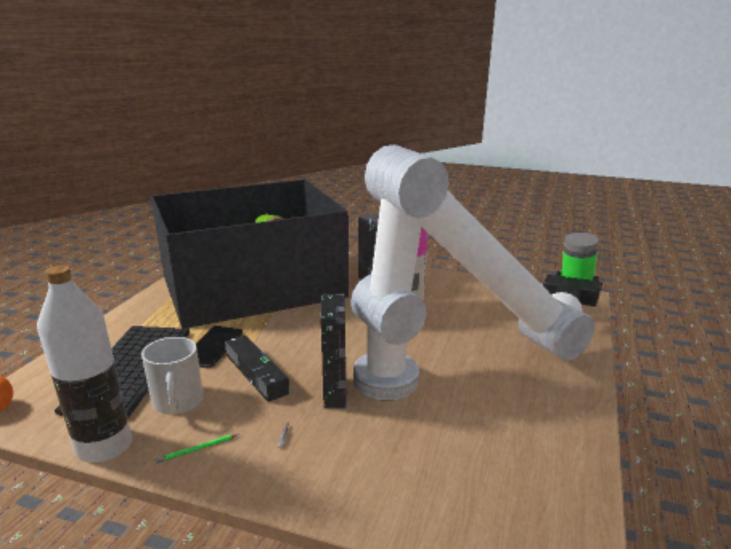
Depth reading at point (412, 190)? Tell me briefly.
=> Relative to the camera, point (412, 190) sits at a depth of 901 mm.
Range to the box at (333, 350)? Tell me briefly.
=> The range from the camera to the box at (333, 350) is 971 mm.
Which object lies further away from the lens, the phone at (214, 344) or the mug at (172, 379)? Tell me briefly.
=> For the phone at (214, 344) versus the mug at (172, 379), the deeper object is the phone.
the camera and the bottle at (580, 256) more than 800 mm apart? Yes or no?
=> yes
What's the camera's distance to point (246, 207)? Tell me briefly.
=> Measured from the camera, point (246, 207) is 1542 mm away.
